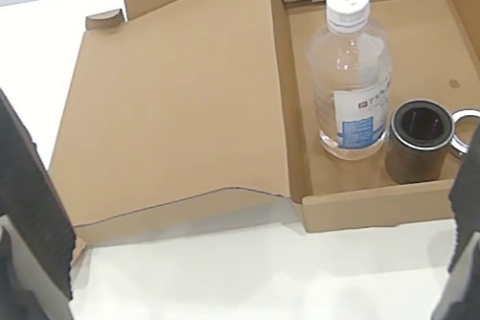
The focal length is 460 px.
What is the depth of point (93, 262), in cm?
43.0
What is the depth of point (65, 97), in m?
0.56
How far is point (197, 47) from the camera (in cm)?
51.6
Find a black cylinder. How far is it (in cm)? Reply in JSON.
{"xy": [419, 140], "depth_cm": 38.1}
